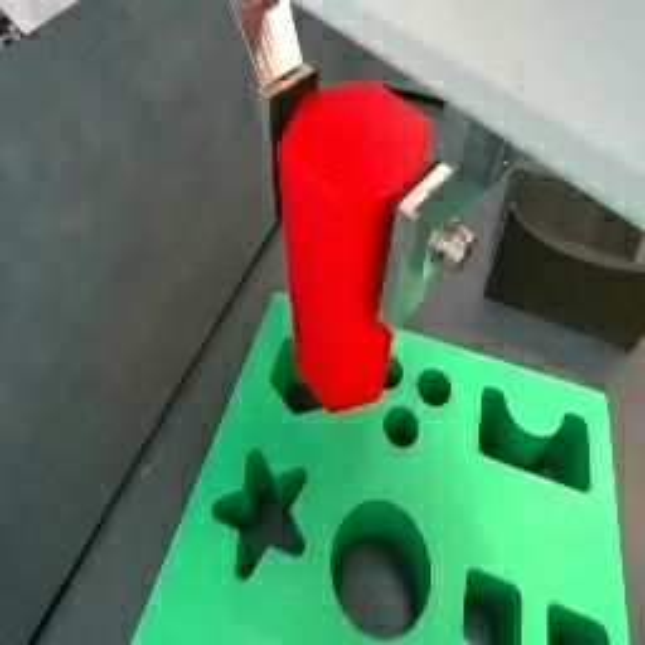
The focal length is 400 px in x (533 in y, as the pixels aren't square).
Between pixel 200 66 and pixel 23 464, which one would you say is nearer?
pixel 23 464

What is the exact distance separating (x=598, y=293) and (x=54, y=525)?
1.347ft

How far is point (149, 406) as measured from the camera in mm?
303

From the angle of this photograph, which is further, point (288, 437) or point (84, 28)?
point (84, 28)

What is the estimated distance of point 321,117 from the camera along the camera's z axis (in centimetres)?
12.6

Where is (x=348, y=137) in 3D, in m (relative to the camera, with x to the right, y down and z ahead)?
(0.011, -0.044, 0.121)

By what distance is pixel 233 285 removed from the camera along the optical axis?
36.4 centimetres

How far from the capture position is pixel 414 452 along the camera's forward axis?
23.7 cm

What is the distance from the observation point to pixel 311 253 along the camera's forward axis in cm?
13.0

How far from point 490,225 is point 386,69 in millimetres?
233

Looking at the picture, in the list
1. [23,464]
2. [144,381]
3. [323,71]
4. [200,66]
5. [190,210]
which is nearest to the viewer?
[23,464]

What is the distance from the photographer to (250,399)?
261 millimetres

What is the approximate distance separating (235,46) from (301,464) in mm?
328

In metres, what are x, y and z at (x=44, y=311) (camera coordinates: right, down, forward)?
(-0.184, -0.007, 0.265)

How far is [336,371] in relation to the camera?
15.8 centimetres

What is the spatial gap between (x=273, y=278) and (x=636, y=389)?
0.31 m

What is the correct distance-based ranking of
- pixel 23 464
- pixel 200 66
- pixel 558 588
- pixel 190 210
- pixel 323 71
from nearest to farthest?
pixel 558 588 < pixel 23 464 < pixel 190 210 < pixel 200 66 < pixel 323 71

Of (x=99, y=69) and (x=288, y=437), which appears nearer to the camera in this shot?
(x=288, y=437)

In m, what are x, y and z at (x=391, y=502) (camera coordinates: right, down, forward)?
(0.044, 0.075, 0.223)

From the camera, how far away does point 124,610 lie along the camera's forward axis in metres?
0.25

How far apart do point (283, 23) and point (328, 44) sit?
0.42 meters

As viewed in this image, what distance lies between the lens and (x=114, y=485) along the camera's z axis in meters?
0.28

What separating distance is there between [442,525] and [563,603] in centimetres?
6.2
